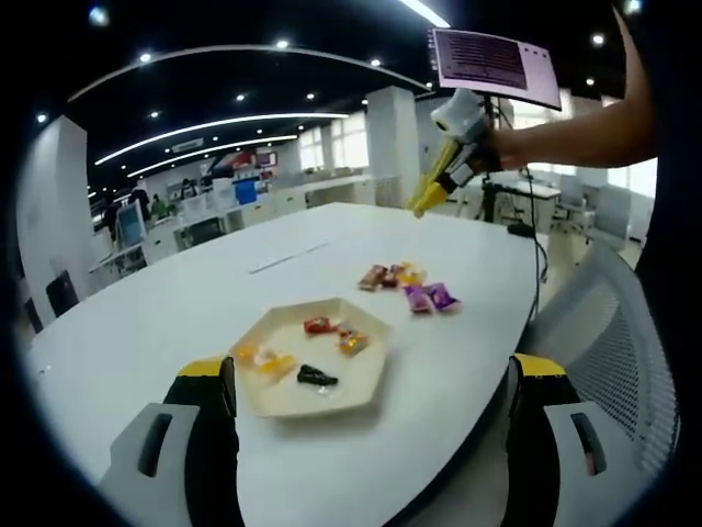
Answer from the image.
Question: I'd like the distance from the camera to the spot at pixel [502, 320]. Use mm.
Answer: 312 mm

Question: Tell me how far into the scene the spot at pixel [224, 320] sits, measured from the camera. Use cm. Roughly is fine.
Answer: 37 cm

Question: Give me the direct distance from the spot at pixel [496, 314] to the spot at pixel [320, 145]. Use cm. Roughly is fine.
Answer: 662 cm

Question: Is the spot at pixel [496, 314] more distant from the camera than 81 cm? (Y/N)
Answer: N

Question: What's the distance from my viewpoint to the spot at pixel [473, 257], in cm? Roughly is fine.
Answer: 53 cm

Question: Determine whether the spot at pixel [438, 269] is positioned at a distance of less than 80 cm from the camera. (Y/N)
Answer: Y

